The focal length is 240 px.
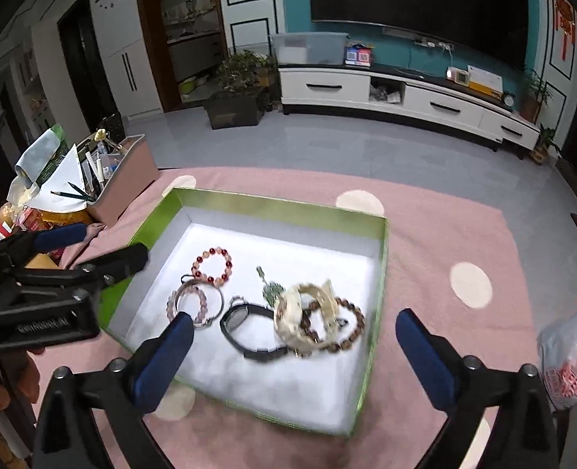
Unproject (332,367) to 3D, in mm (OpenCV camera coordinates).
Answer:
(43, 131, 211)

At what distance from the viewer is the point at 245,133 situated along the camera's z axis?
152.9cm

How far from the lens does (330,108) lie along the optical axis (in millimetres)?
1548

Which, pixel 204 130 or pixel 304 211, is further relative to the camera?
pixel 204 130

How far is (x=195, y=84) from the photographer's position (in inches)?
105.51

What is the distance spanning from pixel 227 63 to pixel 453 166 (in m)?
1.710

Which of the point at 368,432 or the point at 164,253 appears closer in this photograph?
the point at 368,432

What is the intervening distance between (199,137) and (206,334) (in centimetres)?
166.8

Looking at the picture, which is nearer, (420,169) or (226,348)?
(226,348)

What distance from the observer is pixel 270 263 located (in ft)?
0.981

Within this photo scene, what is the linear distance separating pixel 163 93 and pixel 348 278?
2736 millimetres

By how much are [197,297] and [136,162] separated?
31.8 cm

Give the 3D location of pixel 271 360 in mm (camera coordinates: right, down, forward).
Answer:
(-18, 126, 222)

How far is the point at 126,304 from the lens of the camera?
244 millimetres

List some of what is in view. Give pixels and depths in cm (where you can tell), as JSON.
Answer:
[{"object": "pink bead bracelet", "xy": [187, 305]}, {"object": "brown bead bracelet", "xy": [338, 322]}, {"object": "red-and-peach bead bracelet", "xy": [213, 265]}, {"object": "green box", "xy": [284, 208], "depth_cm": 27.3}, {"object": "jade pendant", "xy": [274, 293]}, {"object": "pink organiser bin", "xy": [122, 176], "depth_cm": 37.8}]

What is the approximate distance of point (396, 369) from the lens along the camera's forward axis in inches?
7.93

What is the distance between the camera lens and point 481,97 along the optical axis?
1063 mm

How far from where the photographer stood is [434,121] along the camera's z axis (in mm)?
1330
